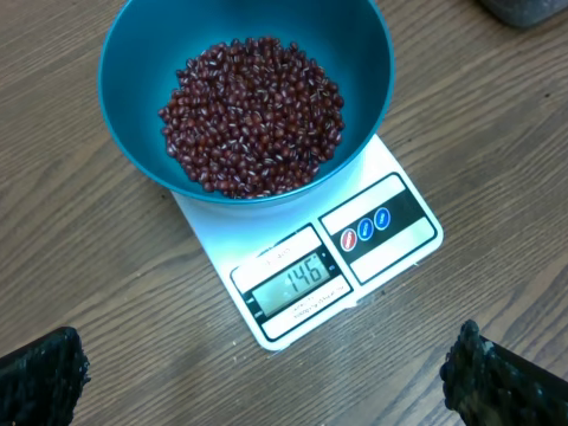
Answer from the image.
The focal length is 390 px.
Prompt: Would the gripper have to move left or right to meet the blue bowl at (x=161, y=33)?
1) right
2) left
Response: 2

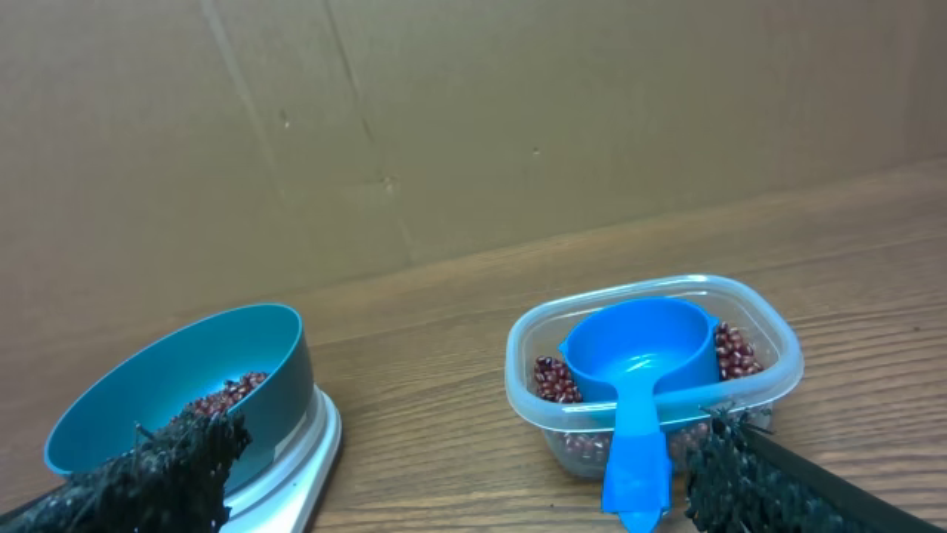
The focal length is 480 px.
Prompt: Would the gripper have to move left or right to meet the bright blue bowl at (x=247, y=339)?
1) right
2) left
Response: 2

